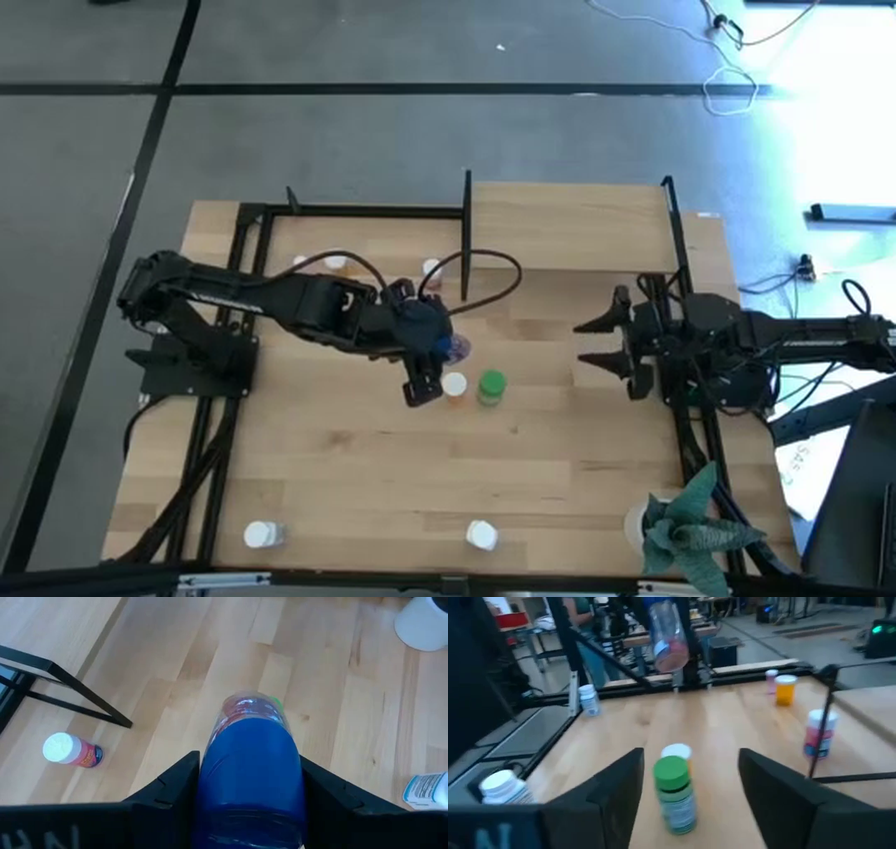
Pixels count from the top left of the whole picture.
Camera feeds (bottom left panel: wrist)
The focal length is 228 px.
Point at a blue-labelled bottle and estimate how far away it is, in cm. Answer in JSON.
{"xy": [252, 771], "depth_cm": 7.5}
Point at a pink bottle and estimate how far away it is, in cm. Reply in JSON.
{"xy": [70, 749], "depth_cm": 28.5}
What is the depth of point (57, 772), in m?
0.351
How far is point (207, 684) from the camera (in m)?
0.390
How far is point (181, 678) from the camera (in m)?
0.393
